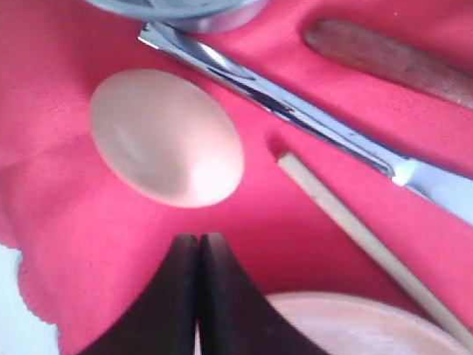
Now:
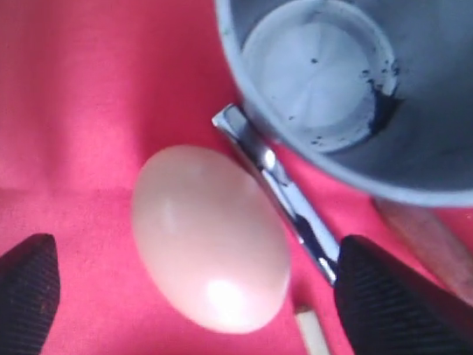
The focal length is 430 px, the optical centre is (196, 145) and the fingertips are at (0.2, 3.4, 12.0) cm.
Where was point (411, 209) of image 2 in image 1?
[335, 28]
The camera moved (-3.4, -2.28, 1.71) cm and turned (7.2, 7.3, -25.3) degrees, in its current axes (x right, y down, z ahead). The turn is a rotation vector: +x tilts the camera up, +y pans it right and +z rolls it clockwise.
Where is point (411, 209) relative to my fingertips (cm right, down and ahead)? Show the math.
Same point in image 1: (335, 28)
Lens distortion: small
Without the rotation = (335, 28) rotated by (-7.2, -7.3, 25.3) degrees = (299, 141)
Parallax in x = 299 - 411 = -112 px
Pixels from centre = 299 - 196 = 103 px
Depth = (focal length * move right - pixels from centre * move ahead) / parallax = (430 * (-3.4) - 103 * 1.71) / (-112) = (-1462 - 176.13) / (-112) = -1638.13 / (-112) = 14.6 cm
Right of the camera = (x - centre x) * depth / focal length = (411 - 196) * 14.6 / 430 = 7.3 cm
Down from the camera = (y - centre y) * depth / focal length = (209 - 145) * 14.6 / 430 = 2.2 cm
Offset = (right, down, depth) - fingertips = (7.3, 2.2, 14.6) - (0.2, 3.4, 12.0) = (7.1, -1.2, 2.6) cm
Would closing now pinch that exact spot? no
